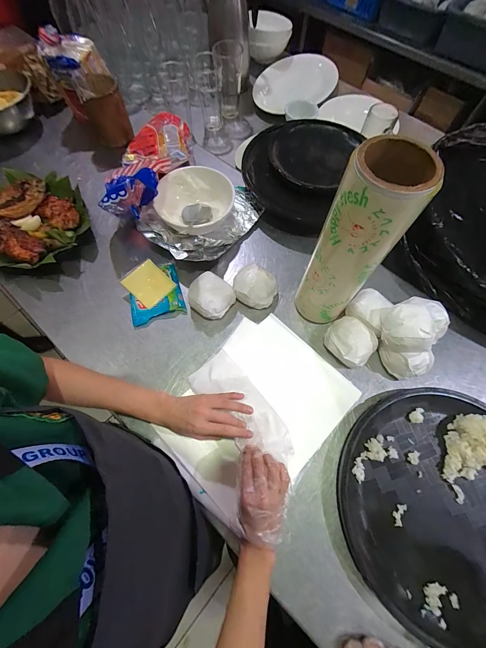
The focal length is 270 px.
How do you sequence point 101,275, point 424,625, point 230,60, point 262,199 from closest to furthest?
point 424,625, point 101,275, point 262,199, point 230,60

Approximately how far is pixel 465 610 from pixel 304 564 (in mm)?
223

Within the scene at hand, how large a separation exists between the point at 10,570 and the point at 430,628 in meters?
0.517

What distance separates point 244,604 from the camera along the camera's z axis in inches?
13.05

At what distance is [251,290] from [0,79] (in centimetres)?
99.0

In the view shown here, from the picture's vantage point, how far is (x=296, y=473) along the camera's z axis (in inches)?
17.70

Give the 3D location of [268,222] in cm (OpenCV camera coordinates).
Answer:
(6.3, -25.1, 67.5)

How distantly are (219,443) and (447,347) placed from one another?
18.99 inches

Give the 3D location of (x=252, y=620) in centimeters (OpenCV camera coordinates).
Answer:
(1.1, 34.7, 32.1)

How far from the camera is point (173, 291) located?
0.564 metres

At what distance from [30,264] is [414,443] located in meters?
0.803

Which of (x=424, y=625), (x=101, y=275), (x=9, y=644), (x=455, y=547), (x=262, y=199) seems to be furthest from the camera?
(x=262, y=199)

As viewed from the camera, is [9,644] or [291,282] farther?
[291,282]

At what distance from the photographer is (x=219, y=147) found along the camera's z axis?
84.4cm

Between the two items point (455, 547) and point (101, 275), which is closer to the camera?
point (455, 547)

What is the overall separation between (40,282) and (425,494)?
2.709 feet

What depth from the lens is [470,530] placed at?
0.428 metres

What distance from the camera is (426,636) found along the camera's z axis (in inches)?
14.28

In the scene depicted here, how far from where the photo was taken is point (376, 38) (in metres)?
1.722

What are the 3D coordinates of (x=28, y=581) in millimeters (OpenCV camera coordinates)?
(-110, 131, 140)

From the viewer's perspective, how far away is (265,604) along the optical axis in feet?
1.086

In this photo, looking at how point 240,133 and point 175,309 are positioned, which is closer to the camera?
point 175,309

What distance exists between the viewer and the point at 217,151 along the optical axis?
2.753 ft
